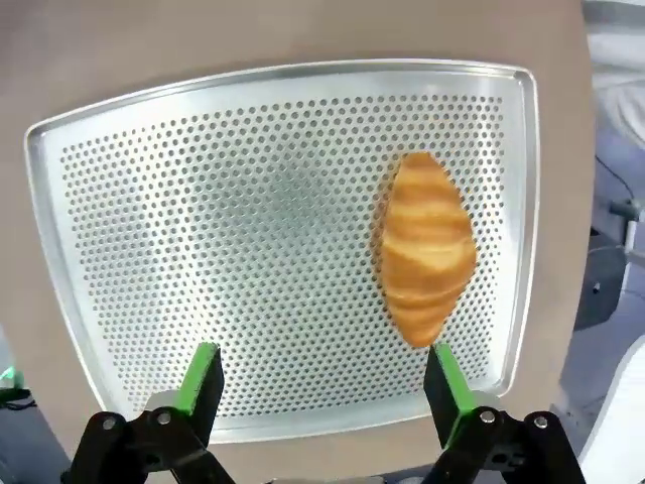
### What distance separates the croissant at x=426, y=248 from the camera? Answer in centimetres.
That's 22.5cm.

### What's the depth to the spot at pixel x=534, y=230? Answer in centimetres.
27.0cm.

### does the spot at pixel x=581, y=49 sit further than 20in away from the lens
no

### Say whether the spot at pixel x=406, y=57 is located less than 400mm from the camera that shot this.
yes

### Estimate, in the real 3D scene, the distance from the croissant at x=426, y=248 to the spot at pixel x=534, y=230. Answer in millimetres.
approx 121mm

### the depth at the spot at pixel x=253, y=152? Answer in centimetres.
The depth is 24.3cm.

